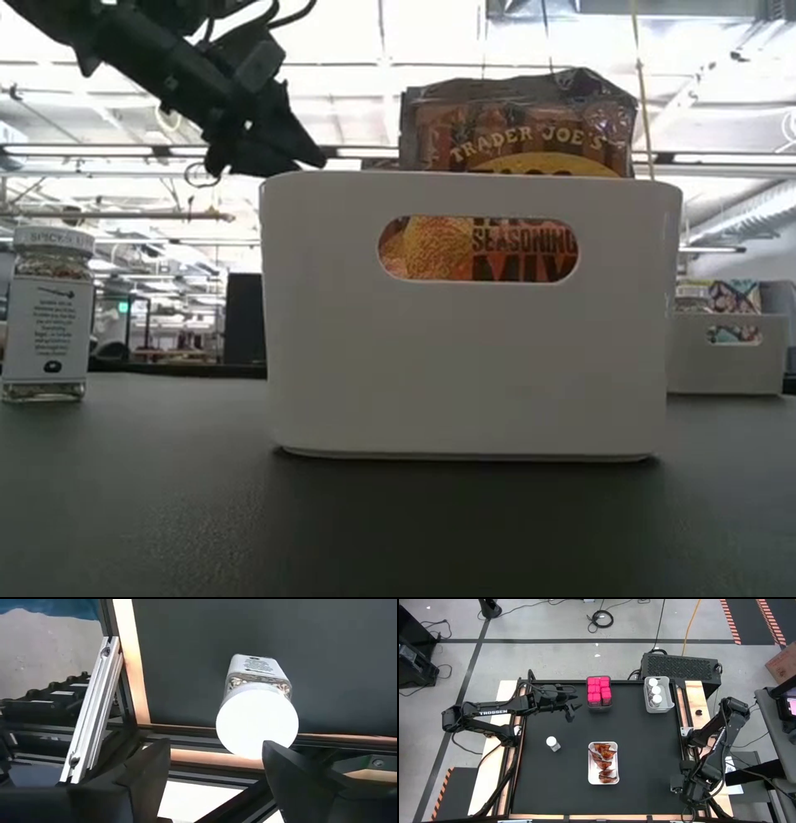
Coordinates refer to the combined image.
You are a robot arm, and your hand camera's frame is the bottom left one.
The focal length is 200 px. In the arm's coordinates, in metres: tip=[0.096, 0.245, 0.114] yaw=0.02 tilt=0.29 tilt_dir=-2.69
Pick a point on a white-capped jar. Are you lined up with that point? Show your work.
White-capped jar: at (257, 705)
Where the gripper would land: (221, 739)
Offset right in the picture: about 0.017 m
Offset up in the picture: about 0.022 m
Picture right, in the arm's axes = (cos(yaw), sin(yaw)) = (cos(0.02), sin(0.02)) = (1.000, 0.020)
Picture up, in the arm's axes = (-sin(yaw), cos(yaw)) = (-0.020, 1.000)
Move = offset right * picture right + offset up * picture up = 0.017 * (1.000, 0.020) + 0.022 * (-0.020, 1.000) = (0.017, 0.022) m
Target = tip + move = (0.096, 0.245) + (0.017, 0.022) = (0.113, 0.267) m
Distance to move = sqrt(0.017^2 + 0.022^2) = 0.028 m
Lined up (within 0.02 m)? 0.028 >= 0.02, so no
